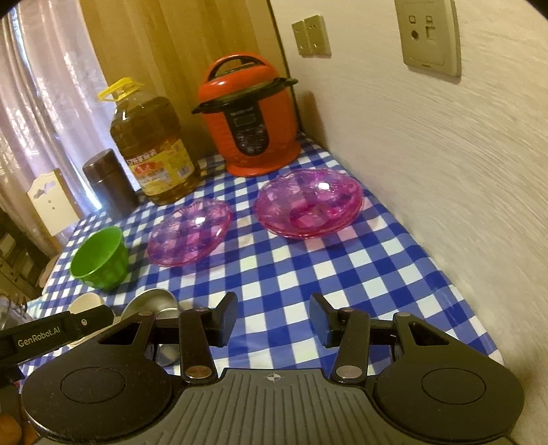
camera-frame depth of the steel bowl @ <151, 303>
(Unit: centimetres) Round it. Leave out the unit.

36

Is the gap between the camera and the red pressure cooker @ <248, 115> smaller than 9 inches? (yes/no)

No.

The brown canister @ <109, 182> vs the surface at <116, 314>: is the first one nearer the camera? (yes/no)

No.

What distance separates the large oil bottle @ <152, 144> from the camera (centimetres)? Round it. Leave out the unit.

52

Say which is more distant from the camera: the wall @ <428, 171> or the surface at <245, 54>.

surface at <245, 54>

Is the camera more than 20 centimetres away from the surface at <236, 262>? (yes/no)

Yes.

